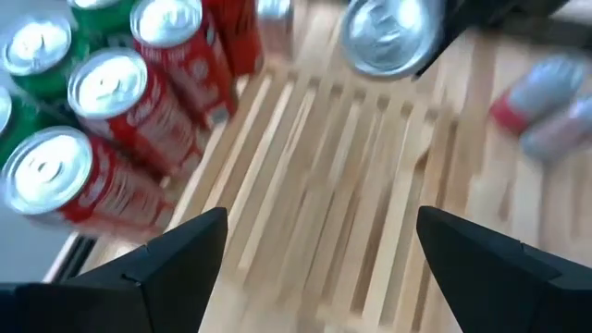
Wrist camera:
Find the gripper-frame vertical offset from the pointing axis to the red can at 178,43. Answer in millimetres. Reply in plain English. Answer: For the arm to point straight at the red can at 178,43, its up/down shift in the gripper's frame is 67 millimetres up.
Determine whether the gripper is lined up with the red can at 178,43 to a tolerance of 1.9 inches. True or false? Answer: False.
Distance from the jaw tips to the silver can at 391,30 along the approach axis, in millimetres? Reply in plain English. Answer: Along the tool axis, the silver can at 391,30 sits beyond the tool tip by 117 millimetres.
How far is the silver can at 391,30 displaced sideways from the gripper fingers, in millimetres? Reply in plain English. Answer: With respect to the gripper tips, the lateral displacement of the silver can at 391,30 is 51 millimetres right.
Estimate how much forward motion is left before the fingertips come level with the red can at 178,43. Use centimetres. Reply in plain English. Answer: The approach-axis offset between the TCP and the red can at 178,43 is 13.6 centimetres.
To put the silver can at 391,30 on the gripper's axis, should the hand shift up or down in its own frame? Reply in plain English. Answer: In the gripper frame, the vertical direction toward the silver can at 391,30 is up.
